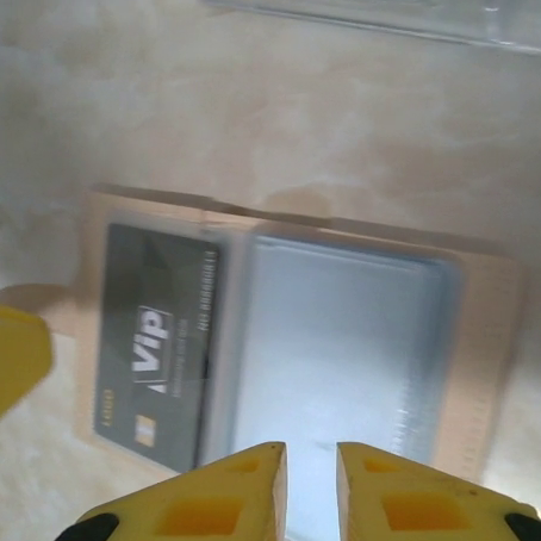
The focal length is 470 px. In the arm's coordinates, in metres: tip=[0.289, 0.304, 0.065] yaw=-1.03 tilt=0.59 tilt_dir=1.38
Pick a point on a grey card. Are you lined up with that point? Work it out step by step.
Grey card: pixel (160, 279)
Spot straight below the gripper: (381, 401)
Gap right in the picture: about -0.082 m
Gap up in the picture: about 0.033 m
Picture right, in the arm's axes = (cos(yaw), sin(yaw)) = (cos(-1.03), sin(-1.03)) = (0.515, -0.857)
Picture up, in the arm's axes = (-sin(yaw), cos(yaw)) = (0.857, 0.515)
Move = gap right * picture right + gap up * picture up = -0.082 * (0.515, -0.857) + 0.033 * (0.857, 0.515) = (-0.014, 0.087) m
Goal = tip + move = (0.289, 0.304) + (-0.014, 0.087) = (0.275, 0.391) m
Length of the move = sqrt((-0.014)^2 + 0.087^2) = 0.088 m
Lined up (within 0.02 m)? 0.088 >= 0.02, so no
